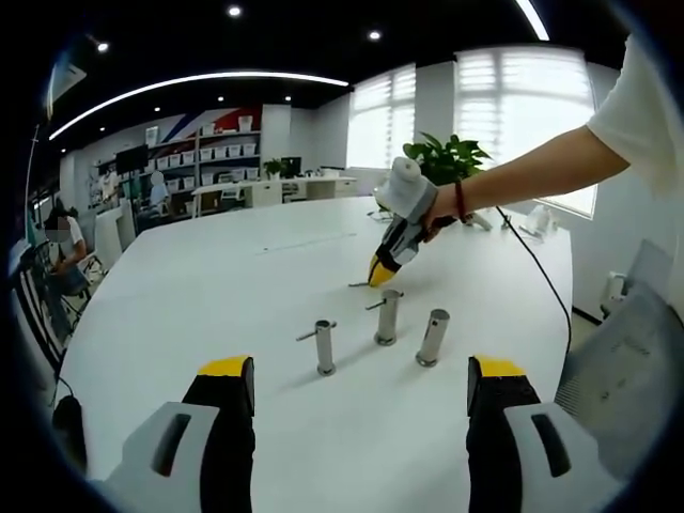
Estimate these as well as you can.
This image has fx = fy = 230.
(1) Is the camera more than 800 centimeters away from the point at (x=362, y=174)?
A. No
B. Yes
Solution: A
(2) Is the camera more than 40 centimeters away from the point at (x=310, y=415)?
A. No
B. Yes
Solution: A
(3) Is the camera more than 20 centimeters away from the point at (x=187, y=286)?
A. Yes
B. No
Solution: A
